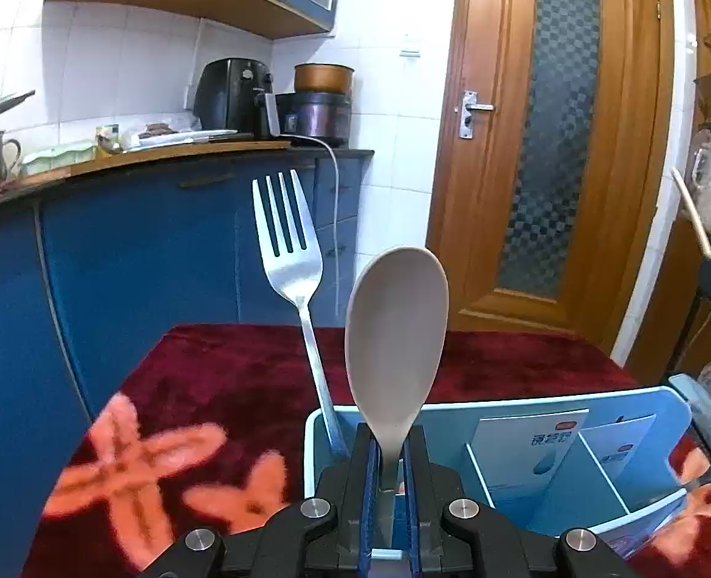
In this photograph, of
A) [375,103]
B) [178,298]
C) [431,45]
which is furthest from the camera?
[375,103]

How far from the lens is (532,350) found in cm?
41.3

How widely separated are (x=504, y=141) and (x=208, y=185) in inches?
38.36

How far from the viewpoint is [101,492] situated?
0.190 m

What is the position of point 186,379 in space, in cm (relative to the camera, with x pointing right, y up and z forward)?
(-16.0, -8.0, 32.1)

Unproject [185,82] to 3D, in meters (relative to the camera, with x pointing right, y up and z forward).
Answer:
(-0.609, 0.737, 1.079)

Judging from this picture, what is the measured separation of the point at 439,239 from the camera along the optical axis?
4.460 ft

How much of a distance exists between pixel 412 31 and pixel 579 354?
4.474 feet

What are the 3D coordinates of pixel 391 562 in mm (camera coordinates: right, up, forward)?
(8, -73, 81)

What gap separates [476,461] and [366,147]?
4.781ft

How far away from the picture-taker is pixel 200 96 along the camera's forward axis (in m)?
0.980

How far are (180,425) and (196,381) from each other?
0.196 ft

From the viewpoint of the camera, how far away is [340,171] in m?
1.281

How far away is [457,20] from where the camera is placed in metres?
1.086

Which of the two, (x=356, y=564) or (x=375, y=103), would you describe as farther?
(x=375, y=103)

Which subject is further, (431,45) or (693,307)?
(431,45)

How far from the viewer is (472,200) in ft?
4.177

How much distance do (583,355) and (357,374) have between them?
427 millimetres

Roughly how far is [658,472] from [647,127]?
1401 mm

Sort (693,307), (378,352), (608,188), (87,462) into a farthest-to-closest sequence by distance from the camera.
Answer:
(608,188), (693,307), (87,462), (378,352)

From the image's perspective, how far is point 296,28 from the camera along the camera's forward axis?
125.9cm

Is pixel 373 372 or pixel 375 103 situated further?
pixel 375 103

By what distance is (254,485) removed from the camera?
0.724ft
